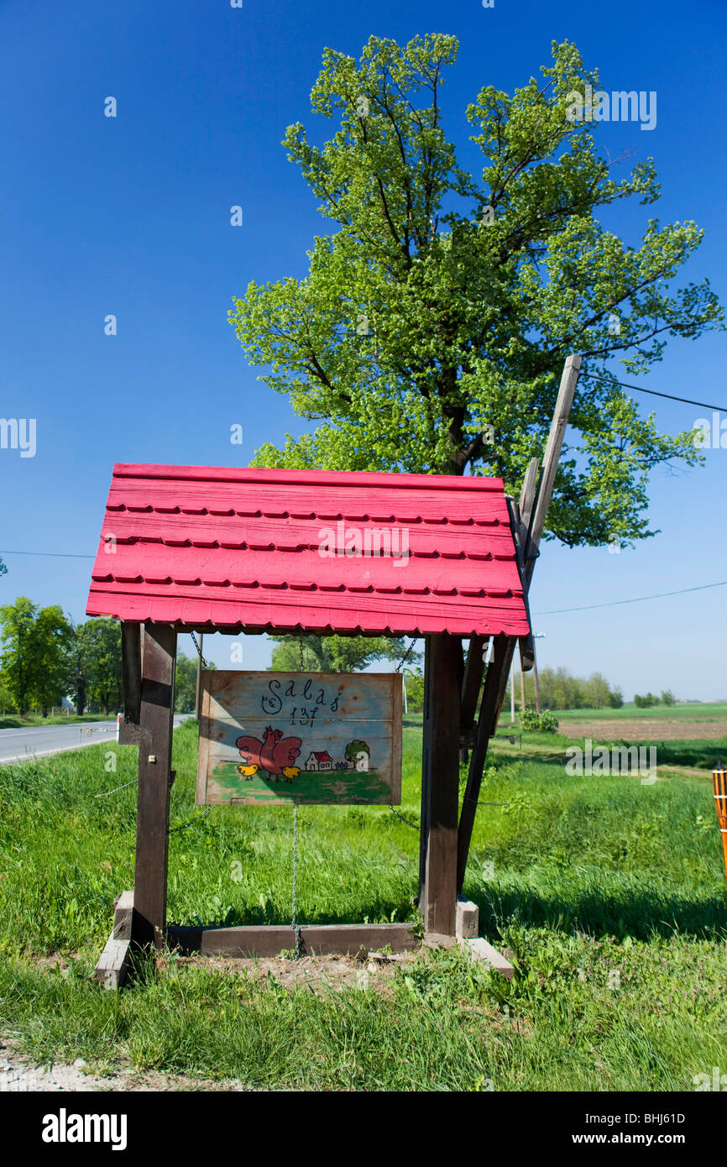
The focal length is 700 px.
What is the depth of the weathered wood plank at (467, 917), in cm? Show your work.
Edge pixels: (462, 896), (462, 938)
Real span ≈ 28.1 cm
Span in the image = 938 − 896 = 42 px
Depth = focal length × real span ÷ span in the image = 700 × 28.1 ÷ 42 = 468.3 cm
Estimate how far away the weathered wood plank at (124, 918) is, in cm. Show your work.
Edge pixels: (124, 891), (121, 940)
Real span ≈ 30.9 cm
Span in the image = √((124 − 121)² + (940 − 891)²) = 49 px
Depth = focal length × real span ÷ span in the image = 700 × 30.9 ÷ 49 = 441.4 cm
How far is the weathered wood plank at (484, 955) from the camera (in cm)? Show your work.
Edge pixels: (465, 938), (510, 979)
Real span ≈ 38.0 cm
Span in the image = √((510 − 465)² + (979 − 938)²) = 61 px
Depth = focal length × real span ÷ span in the image = 700 × 38.0 ÷ 61 = 436.1 cm
